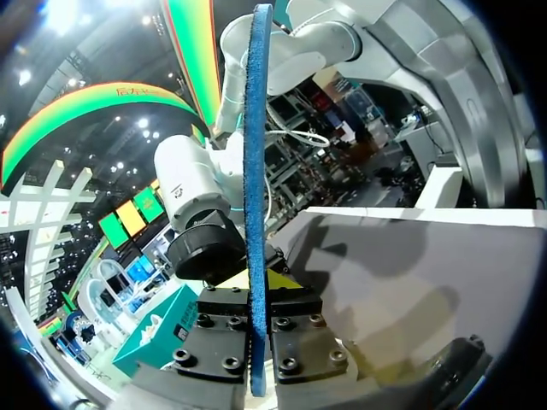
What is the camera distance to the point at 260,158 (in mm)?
66

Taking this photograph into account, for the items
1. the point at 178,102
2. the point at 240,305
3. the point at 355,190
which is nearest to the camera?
the point at 240,305

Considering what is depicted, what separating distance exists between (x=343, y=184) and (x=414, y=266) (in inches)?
111.93

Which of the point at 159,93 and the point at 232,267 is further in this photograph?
the point at 159,93

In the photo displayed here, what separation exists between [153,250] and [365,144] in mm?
6904

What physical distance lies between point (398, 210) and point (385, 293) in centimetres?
24.3

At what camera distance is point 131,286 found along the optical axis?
3765 mm

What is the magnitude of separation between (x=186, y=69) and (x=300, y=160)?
4043mm

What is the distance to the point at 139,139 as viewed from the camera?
4213mm

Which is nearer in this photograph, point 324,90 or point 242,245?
point 242,245

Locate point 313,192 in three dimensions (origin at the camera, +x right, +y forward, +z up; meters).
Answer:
(0.693, 2.625, 0.162)

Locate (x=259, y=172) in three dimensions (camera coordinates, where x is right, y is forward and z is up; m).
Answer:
(-0.003, 0.067, 0.012)

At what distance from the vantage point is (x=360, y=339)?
0.172 m

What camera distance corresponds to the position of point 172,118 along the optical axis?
14.444 feet

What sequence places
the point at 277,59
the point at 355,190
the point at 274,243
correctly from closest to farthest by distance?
1. the point at 277,59
2. the point at 274,243
3. the point at 355,190

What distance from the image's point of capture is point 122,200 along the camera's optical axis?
523.8 centimetres

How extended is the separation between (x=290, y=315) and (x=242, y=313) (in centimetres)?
2.3

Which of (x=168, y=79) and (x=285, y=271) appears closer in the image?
(x=285, y=271)

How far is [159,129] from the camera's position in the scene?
4432 millimetres

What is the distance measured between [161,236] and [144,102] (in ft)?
14.464

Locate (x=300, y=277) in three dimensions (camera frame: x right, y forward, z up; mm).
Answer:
(88, 437, -191)

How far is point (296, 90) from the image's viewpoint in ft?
7.261

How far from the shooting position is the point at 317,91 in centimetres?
432.4
